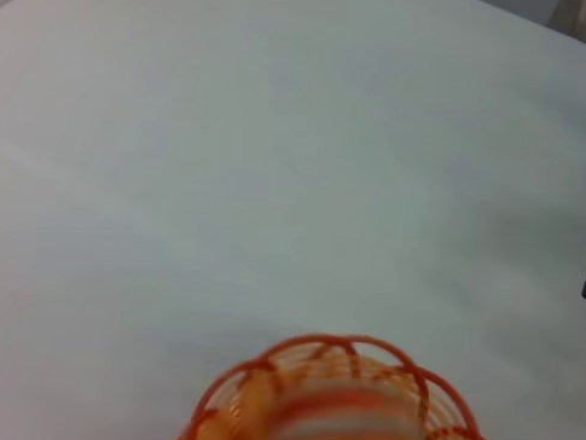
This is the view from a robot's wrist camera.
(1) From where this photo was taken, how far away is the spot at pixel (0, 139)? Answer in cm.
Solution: 39.1cm or so.
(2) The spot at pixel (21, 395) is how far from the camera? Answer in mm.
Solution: 290mm or so.
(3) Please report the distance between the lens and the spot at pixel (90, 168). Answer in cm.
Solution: Roughly 39.2cm from the viewpoint.
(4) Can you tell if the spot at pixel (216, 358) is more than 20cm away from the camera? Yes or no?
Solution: yes
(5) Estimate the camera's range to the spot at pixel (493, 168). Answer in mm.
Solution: Approximately 488mm.
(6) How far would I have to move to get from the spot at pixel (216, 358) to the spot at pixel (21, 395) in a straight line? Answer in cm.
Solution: I'd say 8.4cm.
